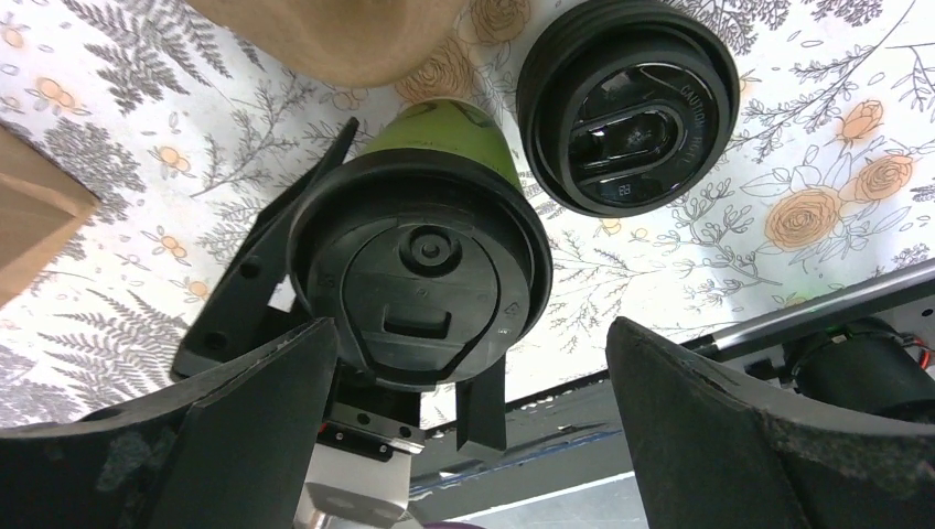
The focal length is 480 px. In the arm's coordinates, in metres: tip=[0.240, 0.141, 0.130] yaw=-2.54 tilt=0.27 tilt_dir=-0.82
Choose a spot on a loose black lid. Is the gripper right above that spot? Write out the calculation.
Loose black lid: at (629, 111)
Where the gripper would land: (481, 164)
Offset right in the picture ~ 0.059 m
Offset up in the picture ~ 0.046 m
Picture right, in the arm's axes = (cos(yaw), sin(yaw)) = (cos(-2.54), sin(-2.54)) = (-0.824, -0.566)
Picture up, in the arm's axes = (-sin(yaw), cos(yaw)) = (0.566, -0.824)
Move = offset right * picture right + offset up * picture up = 0.059 * (-0.824, -0.566) + 0.046 * (0.566, -0.824) = (-0.023, -0.071) m
Goal = tip + move = (0.240, 0.141) + (-0.023, -0.071) = (0.217, 0.070) m
Length of the move = sqrt((-0.023)**2 + (-0.071)**2) = 0.075 m
Lined up (within 0.02 m)? 0.075 >= 0.02, so no
